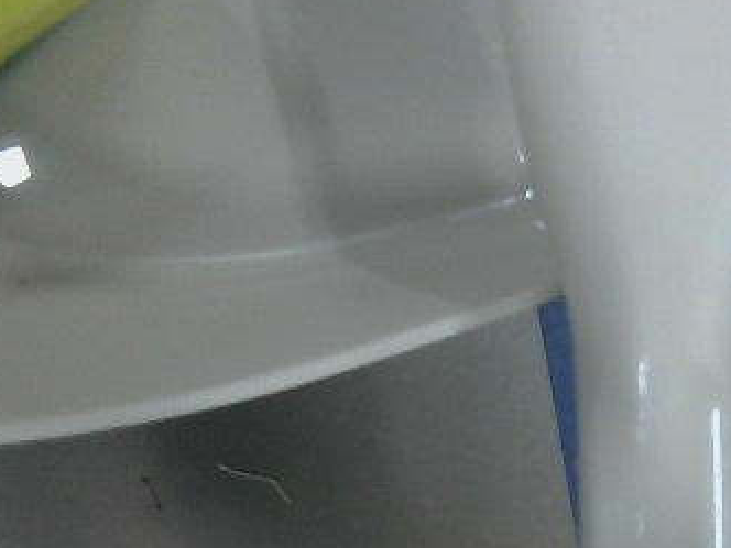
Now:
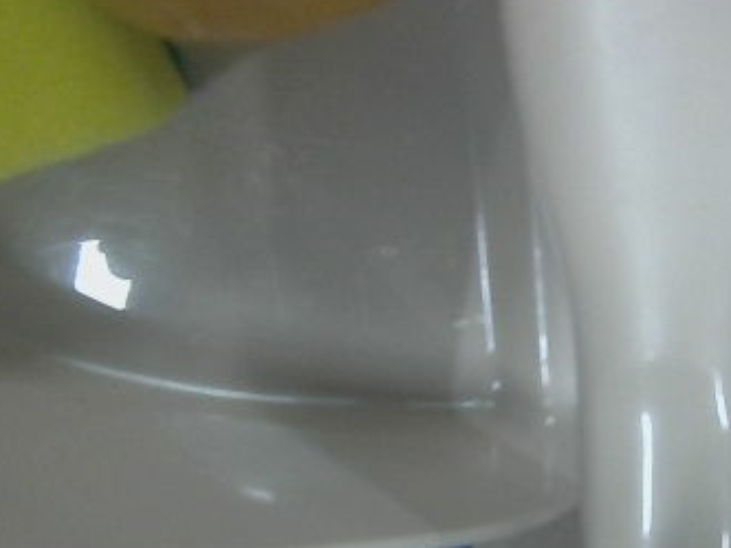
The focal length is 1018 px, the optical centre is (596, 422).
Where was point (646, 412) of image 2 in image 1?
moved
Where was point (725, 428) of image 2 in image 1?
moved
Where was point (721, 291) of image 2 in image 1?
moved
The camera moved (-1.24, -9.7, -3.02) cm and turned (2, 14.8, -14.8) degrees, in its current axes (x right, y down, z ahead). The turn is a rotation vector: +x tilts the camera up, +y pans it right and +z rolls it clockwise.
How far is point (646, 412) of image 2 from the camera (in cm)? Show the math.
Match in image 1: it moved, so can't triangulate
Estimated depth ≈ 12.6 cm
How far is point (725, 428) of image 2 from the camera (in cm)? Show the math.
Match in image 1: it moved, so can't triangulate
Estimated depth ≈ 12.7 cm
